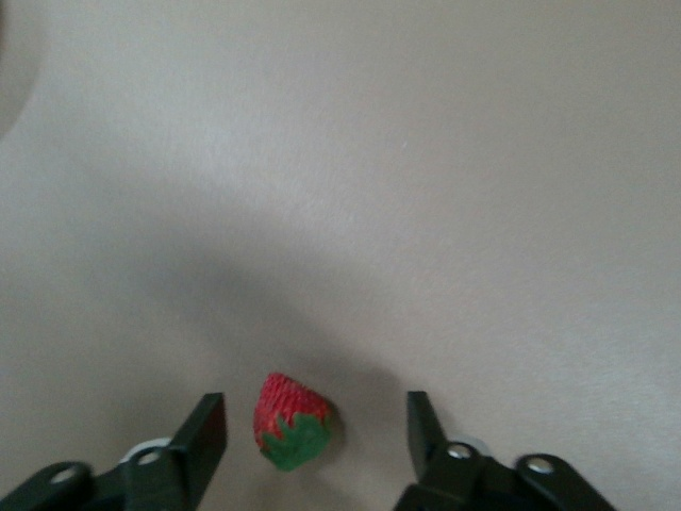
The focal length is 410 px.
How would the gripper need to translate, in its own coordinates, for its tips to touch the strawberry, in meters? Seen from the gripper's frame, the fingertips reach the strawberry by moving 0.009 m left, 0.003 m down and 0.004 m back.
